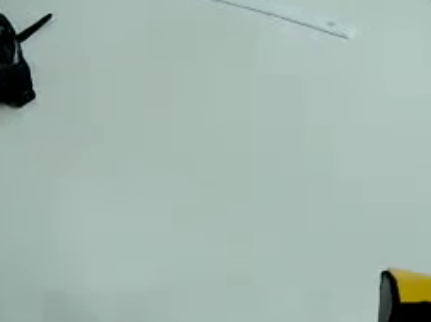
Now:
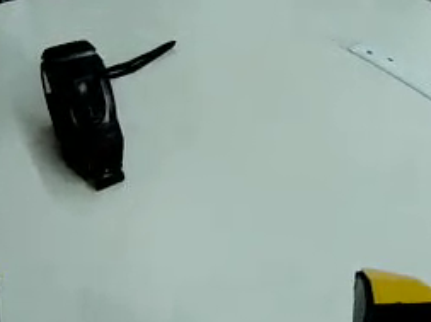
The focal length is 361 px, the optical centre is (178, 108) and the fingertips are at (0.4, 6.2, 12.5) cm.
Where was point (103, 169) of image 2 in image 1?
[19, 92]
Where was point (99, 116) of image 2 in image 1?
[12, 55]
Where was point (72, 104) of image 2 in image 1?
out of view
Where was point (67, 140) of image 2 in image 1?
out of view
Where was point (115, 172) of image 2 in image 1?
[29, 91]
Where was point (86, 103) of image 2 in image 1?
[2, 44]
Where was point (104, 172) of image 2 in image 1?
[23, 93]
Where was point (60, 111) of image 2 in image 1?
out of view
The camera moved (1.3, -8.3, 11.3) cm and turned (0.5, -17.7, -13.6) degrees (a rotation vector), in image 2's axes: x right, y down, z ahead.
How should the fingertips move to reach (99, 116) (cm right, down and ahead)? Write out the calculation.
In image 1: (12, 55)
Lens distortion: too large to triangulate
Estimated depth ≈ 25.1 cm
Right of the camera = (x - centre x) × depth / focal length = (99 - 178) × 25.1 / 361 = -5.5 cm
Down from the camera = (y - centre y) × depth / focal length = (116 - 108) × 25.1 / 361 = 0.6 cm
Offset = (right, down, depth) - fingertips = (-5.5, 0.6, 25.1) - (0.4, 6.2, 12.5) = (-5.9, -5.6, 12.6) cm
If I closed now, would that point be between the fingertips? no
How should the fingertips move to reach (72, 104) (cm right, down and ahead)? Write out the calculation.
In image 1: out of view, so can't triangulate
Estimated depth ≈ 24.4 cm
Right of the camera ≈ -7.4 cm
Down from the camera ≈ -0.2 cm
Offset = (right, down, depth) - fingertips = (-7.4, -0.2, 24.4) - (0.4, 6.2, 12.5) = (-7.8, -6.4, 11.9) cm
If I closed now, would that point be between the fingertips? no
